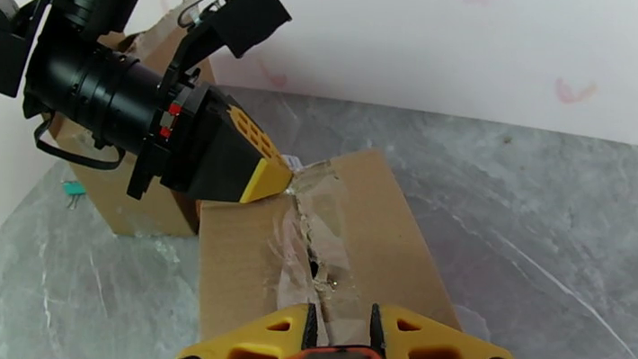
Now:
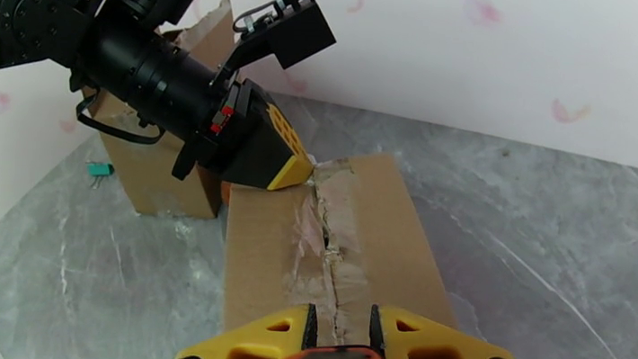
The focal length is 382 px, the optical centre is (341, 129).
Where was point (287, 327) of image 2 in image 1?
on the gripper
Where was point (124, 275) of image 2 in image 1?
[106, 304]
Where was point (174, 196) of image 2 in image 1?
[149, 215]
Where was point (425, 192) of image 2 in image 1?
[423, 190]
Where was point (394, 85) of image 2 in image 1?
[381, 72]
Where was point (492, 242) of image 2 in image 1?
[501, 243]
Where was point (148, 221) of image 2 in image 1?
[127, 243]
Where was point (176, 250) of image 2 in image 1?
[157, 274]
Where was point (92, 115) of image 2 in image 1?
[53, 137]
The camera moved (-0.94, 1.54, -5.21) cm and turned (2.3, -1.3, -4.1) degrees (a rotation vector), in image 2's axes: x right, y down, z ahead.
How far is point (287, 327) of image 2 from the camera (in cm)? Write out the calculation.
Match in image 1: it moves with the camera, so can't triangulate
Depth ≈ 7.9 cm
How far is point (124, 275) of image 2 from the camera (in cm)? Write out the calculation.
Match in image 1: (106, 304)
Lens distortion: too large to triangulate
Depth ≈ 38.7 cm
